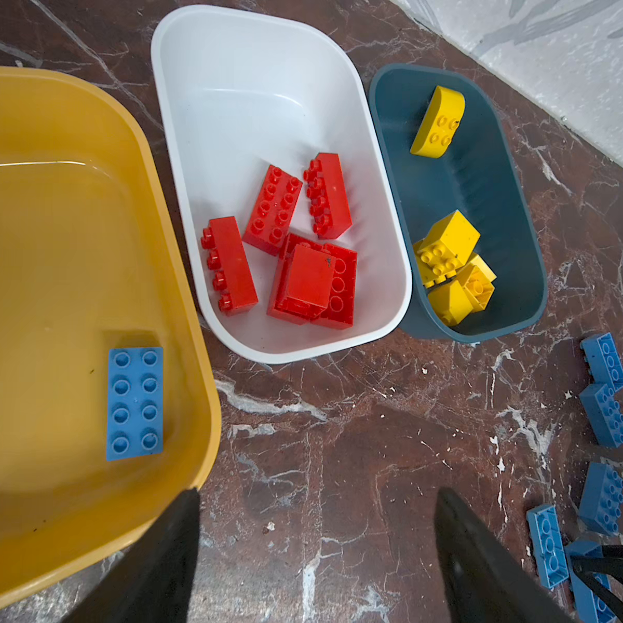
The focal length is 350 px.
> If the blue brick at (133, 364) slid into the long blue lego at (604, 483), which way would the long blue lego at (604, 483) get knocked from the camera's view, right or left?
right
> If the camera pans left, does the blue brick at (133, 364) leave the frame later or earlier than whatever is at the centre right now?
later
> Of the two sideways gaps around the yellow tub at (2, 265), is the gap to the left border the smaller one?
yes
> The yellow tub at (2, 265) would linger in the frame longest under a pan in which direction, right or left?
left
